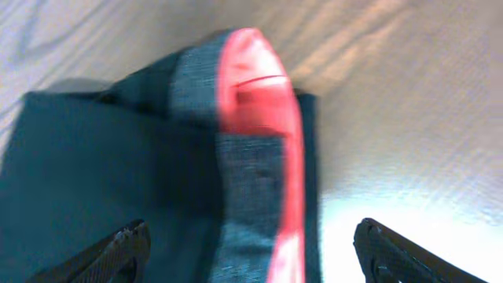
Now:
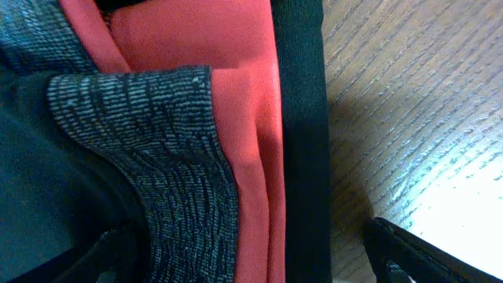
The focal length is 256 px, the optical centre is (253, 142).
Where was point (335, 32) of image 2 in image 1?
[324, 125]
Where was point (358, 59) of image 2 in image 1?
[335, 138]
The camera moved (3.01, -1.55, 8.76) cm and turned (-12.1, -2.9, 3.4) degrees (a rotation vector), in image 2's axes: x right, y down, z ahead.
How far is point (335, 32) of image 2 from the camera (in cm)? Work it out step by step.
In image 1: (324, 125)
Lens distortion: small
Without the rotation = (324, 125) rotated by (12.1, 2.9, -3.4) degrees = (338, 63)
Parallax in y = 63 - 32 = 31 px
Pixels from centre = 63 - 142 = -79 px
Depth = (focal length · move down - pixels from centre · move ahead) / parallax = (256 · (-1.55) - (-79) · 8.76) / 31 = (-396.8 - (-692.04)) / 31 = 295.24 / 31 = 9.5 cm
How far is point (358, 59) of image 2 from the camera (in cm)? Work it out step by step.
In image 1: (335, 138)
Lens distortion: small
Without the rotation = (335, 138) rotated by (12.1, 2.9, -3.4) degrees = (350, 77)
Parallax in y = 77 - 59 = 18 px
Pixels from centre = 77 - 142 = -65 px
Depth = (focal length · move down - pixels from centre · move ahead) / parallax = (256 · (-1.55) - (-65) · 8.76) / 18 = (-396.8 - (-569.4)) / 18 = 172.6 / 18 = 9.6 cm
